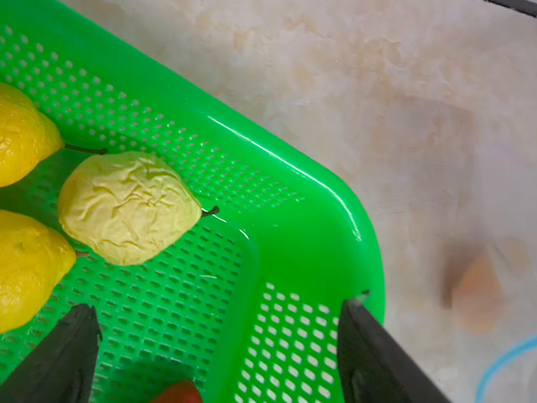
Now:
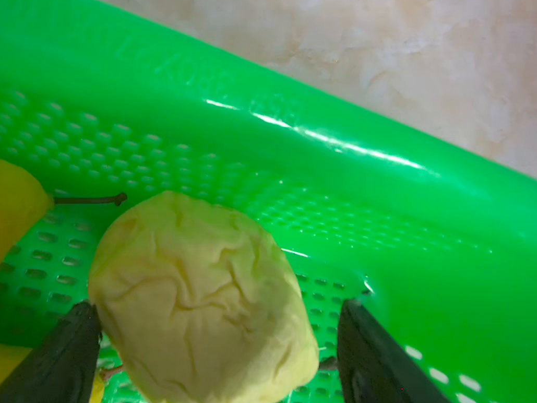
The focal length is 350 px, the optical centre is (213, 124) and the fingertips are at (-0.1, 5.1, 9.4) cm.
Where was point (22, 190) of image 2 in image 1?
[51, 133]
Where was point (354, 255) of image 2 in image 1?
[240, 218]
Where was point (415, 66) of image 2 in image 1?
[300, 114]
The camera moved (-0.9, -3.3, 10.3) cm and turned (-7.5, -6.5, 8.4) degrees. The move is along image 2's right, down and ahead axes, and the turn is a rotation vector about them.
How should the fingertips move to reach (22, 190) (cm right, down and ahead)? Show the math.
Match in image 1: (51, 133)
Lens distortion: small
With the camera's turn undone = (51, 133) rotated by (7.5, 6.5, -8.4) degrees = (96, 108)
Shift in y = 108 − 190 = -82 px
Pixels from centre = 108 − 124 = -16 px
Depth = (focal length × move down − pixels from centre × move ahead) / shift = (350 × (-3.3) − (-16) × 10.3) / (-82) = (-1155 − (-164.8)) / (-82) = -990.2 / (-82) = 12.1 cm
Right of the camera = (x − centre x) × depth / focal length = (22 − 213) × 12.1 / 350 = -6.6 cm
Down from the camera = (y − centre y) × depth / focal length = (190 − 124) × 12.1 / 350 = 2.3 cm
From the fingertips = (right, down, depth) − fingertips = (-6.6, 2.3, 12.1) − (-0.1, 5.1, 9.4) = (-6.5, -2.8, 2.7) cm
Would closing now pinch that exact spot? no
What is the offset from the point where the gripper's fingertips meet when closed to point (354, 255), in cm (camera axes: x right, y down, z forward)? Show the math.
Match in image 1: (240, 218)
Lens distortion: small
With the camera's turn undone = (240, 218) rotated by (7.5, 6.5, -8.4) degrees = (289, 164)
Shift in y = 164 − 255 = -91 px
Pixels from centre = 164 − 124 = 40 px
Depth = (focal length × move down − pixels from centre × move ahead) / shift = (350 × (-3.3) − 40 × 10.3) / (-91) = (-1155 − 412) / (-91) = -1567 / (-91) = 17.2 cm
Right of the camera ≈ 7.0 cm
Down from the camera ≈ 6.1 cm
From the fingertips = (right, down, depth) − fingertips = (7.0, 6.1, 17.2) − (-0.1, 5.1, 9.4) = (7.1, 1.0, 7.8) cm
Would closing now pinch that exact spot? no
